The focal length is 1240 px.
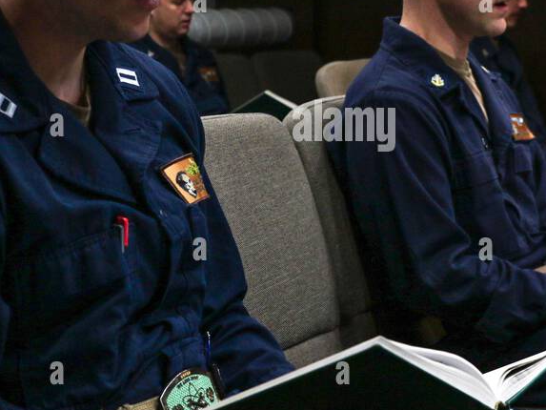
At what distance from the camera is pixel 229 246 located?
5.07ft

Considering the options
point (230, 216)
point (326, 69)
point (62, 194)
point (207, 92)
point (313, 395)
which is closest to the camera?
point (313, 395)

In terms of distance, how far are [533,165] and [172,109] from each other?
126 centimetres

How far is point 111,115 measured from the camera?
54.2 inches

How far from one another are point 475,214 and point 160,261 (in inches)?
41.2

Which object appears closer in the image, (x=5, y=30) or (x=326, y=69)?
(x=5, y=30)

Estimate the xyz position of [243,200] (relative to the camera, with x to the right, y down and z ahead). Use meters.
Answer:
(-0.05, -0.01, 1.92)

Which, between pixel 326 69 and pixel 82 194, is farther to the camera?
pixel 326 69

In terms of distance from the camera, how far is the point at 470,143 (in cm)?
230

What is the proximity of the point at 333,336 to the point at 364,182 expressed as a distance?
274mm

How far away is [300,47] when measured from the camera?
679 cm

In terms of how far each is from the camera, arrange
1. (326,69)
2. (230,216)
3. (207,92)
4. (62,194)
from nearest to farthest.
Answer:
1. (62,194)
2. (230,216)
3. (326,69)
4. (207,92)

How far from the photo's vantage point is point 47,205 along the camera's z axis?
1227mm

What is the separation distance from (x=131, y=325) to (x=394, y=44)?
120 cm

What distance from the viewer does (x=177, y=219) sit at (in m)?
1.40

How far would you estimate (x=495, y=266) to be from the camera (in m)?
2.18

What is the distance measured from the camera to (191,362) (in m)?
1.38

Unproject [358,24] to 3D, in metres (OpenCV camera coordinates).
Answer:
(0.46, -0.97, 6.66)

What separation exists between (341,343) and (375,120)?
1.31 feet

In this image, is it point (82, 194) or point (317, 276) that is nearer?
point (82, 194)

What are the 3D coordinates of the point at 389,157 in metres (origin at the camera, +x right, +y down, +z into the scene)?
(0.20, -0.08, 2.14)

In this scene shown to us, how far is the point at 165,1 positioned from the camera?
442 cm

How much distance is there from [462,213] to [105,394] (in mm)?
1150
